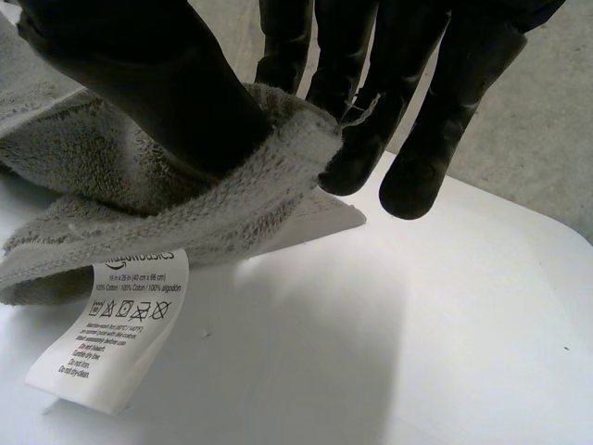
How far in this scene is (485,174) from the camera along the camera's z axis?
0.61 meters

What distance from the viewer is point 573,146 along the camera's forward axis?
1.830ft

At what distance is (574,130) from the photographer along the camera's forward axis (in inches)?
21.64

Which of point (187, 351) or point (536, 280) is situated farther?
point (536, 280)

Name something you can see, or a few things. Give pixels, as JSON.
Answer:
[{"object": "white label", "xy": [107, 320]}]

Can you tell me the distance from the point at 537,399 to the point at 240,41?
681 mm

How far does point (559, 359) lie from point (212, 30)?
0.71 m

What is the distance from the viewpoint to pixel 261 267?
21.5cm

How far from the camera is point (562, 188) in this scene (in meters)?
0.58

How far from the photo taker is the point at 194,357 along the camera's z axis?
150 millimetres

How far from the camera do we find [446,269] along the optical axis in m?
0.29

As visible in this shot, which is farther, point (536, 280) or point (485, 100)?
point (485, 100)

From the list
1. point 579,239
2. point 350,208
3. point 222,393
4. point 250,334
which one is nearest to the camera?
point 222,393

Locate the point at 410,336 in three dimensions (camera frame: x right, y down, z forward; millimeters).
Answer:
(66, 66, 205)

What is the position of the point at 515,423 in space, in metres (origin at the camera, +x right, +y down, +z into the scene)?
(0.107, 0.098, 0.174)

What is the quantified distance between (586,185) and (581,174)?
0.02 meters

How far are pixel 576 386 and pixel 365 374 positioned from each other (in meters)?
0.14

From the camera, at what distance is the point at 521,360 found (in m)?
0.22
